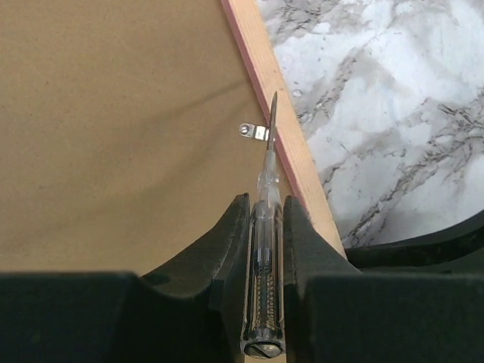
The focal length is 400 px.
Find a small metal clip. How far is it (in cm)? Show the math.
Pixel: (259, 132)
Endpoints: (239, 129), (268, 134)
Apparent size = √((268 - 239)² + (134 - 129)²) = 29 px
Physical size ≈ 1.8 cm
Depth = focal length · physical size / apparent size = 400 · 1.8 / 29 = 24.8 cm
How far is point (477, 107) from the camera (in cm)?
33.6
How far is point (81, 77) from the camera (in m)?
0.189
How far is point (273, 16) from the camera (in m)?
0.243
